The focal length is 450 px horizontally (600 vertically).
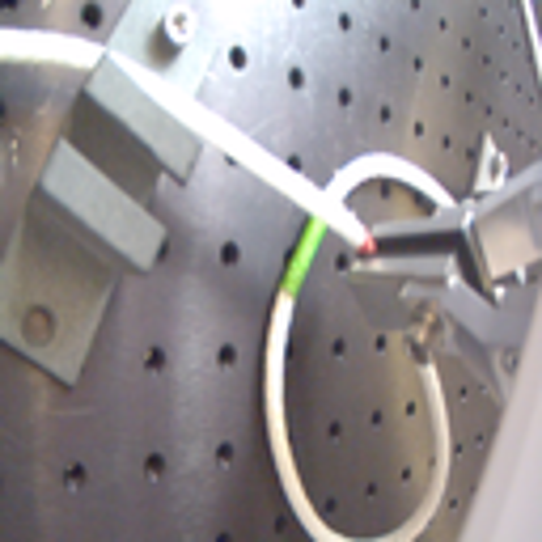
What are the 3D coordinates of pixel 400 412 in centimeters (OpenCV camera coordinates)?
(5.6, 4.7, 19.2)

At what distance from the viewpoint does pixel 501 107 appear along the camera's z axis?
252mm

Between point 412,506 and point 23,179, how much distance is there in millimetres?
196

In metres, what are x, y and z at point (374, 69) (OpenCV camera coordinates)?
(0.042, -0.065, 0.178)

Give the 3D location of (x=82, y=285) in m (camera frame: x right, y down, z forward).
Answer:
(-0.050, 0.002, 0.109)

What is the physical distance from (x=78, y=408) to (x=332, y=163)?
0.109 m

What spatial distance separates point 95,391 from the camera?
0.114 metres

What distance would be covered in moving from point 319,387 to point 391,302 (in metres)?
0.049

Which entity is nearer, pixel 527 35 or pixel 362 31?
pixel 362 31

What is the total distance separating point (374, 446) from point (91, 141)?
5.64 inches

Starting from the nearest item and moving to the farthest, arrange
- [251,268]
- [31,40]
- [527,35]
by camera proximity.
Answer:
1. [31,40]
2. [251,268]
3. [527,35]

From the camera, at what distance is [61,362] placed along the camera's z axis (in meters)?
0.105

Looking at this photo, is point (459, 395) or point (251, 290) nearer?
point (251, 290)

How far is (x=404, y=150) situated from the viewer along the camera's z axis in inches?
7.47

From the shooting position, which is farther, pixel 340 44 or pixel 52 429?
pixel 340 44

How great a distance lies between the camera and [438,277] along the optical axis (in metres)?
0.104

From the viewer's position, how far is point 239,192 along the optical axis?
0.140 metres

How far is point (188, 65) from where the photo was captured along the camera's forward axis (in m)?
0.125

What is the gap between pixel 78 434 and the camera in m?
0.111

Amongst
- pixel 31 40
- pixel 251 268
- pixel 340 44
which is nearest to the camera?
pixel 31 40

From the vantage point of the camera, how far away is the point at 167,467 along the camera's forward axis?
5.01 inches

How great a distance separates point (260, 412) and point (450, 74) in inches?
6.50

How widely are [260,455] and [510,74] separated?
24.9 cm
